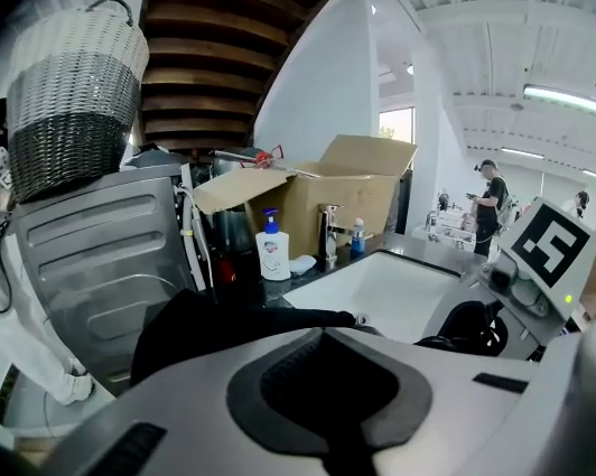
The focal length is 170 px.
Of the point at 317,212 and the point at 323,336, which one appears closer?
the point at 323,336

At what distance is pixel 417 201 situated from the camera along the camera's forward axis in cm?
142.5

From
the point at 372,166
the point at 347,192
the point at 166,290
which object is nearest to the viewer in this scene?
the point at 166,290

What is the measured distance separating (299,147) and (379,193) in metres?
1.06

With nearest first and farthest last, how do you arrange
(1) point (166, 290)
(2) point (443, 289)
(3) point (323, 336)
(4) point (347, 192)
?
(3) point (323, 336) < (2) point (443, 289) < (1) point (166, 290) < (4) point (347, 192)

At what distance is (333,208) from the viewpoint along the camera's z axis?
0.48 m

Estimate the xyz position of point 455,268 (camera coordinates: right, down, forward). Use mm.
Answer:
(501, 93, 401)

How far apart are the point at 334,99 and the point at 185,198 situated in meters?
1.21

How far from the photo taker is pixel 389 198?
0.71 m

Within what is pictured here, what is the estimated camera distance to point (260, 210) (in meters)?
0.68

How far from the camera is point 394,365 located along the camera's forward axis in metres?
0.06

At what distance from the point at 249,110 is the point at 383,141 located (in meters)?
1.59

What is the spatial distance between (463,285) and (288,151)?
68.11 inches

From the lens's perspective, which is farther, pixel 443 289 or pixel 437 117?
pixel 437 117

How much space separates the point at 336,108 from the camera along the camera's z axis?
103.3 centimetres

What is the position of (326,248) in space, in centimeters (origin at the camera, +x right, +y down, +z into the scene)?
(8.7, 3.1, 50.9)

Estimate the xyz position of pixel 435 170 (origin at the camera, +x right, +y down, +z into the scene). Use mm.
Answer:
(1253, -654, 1222)

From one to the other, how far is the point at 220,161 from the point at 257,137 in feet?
3.43

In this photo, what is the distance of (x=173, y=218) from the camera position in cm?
40.2

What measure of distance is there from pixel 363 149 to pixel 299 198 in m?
0.68

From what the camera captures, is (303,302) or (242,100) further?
(242,100)

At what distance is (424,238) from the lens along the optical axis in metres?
1.01

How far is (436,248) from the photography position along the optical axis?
0.58 m
